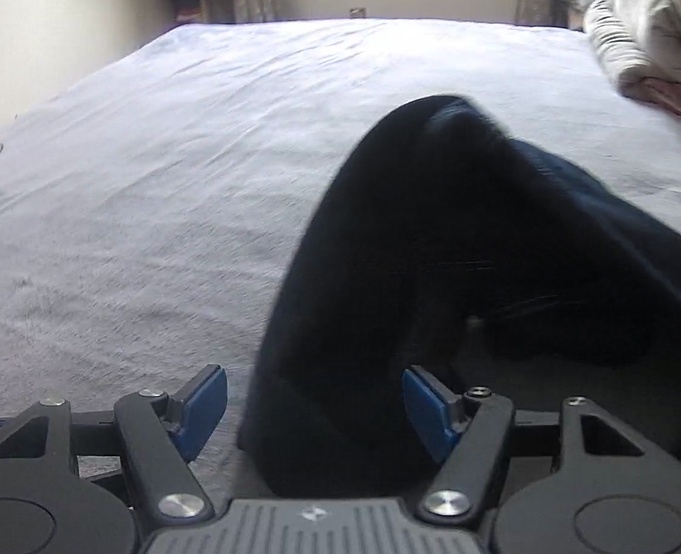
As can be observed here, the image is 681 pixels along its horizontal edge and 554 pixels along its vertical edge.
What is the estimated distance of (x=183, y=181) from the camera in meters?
0.51

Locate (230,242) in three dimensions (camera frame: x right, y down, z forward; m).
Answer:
(-0.101, -0.031, 0.405)

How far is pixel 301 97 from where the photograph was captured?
0.71 metres

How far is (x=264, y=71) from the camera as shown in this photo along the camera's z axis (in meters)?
0.88

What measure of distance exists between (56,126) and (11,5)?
1129 millimetres

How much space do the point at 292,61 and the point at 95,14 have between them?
1486 millimetres

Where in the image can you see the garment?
(442, 240)

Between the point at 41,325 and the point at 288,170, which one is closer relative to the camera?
the point at 41,325

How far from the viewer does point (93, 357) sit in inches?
12.11

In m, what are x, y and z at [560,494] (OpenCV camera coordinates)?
(0.033, 0.033, 0.057)

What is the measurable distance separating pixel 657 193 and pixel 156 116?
2.559 ft

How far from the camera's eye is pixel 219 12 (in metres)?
2.11

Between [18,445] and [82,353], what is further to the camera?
[82,353]

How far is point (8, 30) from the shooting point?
1.25 metres

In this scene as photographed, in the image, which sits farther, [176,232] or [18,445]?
[176,232]

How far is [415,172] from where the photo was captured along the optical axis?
0.721 ft

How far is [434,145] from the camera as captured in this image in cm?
21.6

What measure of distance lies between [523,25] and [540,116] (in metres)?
1.74
